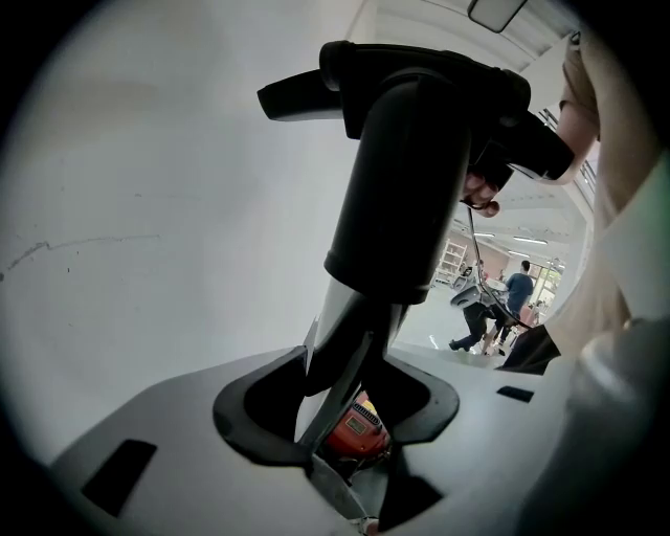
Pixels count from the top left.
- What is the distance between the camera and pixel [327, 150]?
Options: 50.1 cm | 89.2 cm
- 50.1 cm
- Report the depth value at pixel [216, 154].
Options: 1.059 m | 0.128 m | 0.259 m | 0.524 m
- 0.128 m
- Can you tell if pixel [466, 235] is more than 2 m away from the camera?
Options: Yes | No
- Yes
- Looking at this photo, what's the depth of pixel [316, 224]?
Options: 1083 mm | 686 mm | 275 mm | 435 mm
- 686 mm
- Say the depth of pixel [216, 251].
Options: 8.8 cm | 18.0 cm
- 18.0 cm
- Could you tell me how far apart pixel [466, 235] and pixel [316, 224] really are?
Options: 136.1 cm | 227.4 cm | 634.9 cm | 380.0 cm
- 634.9 cm
